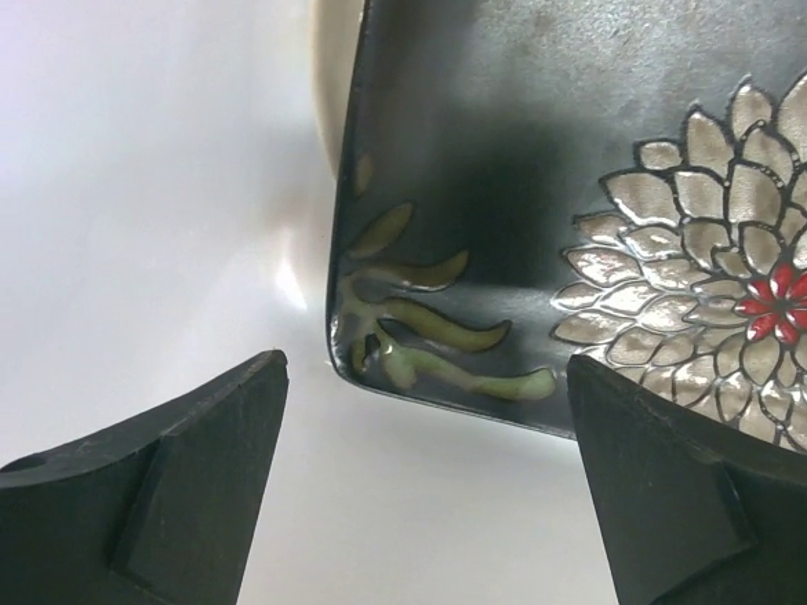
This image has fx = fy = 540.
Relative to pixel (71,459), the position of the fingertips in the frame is higher.
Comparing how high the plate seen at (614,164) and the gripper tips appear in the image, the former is higher.
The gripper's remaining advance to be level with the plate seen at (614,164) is 1.9 in.
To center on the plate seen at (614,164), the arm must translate right.
